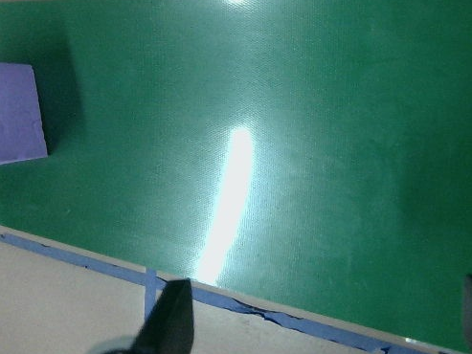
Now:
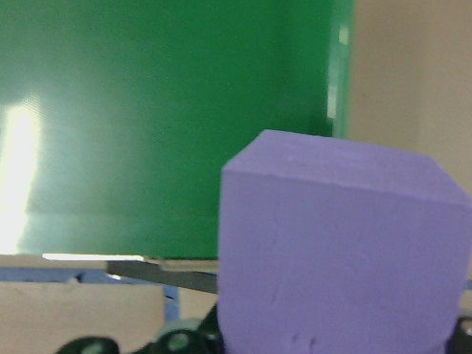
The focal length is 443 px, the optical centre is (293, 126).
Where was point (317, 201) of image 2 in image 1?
out of view
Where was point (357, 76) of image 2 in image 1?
out of view
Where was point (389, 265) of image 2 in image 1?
out of view
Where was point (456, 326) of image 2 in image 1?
on the gripper
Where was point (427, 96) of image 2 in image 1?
out of view
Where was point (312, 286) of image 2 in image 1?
out of view
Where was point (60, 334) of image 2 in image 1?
out of view
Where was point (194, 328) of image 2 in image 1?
on the gripper
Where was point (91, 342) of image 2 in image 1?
on the gripper
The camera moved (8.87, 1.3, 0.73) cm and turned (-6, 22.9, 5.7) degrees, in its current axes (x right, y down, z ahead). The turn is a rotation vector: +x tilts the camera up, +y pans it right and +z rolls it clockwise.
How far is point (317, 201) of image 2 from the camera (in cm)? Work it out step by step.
Match in image 1: out of view, so can't triangulate
Depth ≈ 10.5 cm
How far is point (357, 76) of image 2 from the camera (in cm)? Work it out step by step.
Match in image 1: out of view, so can't triangulate
Depth ≈ 25.2 cm
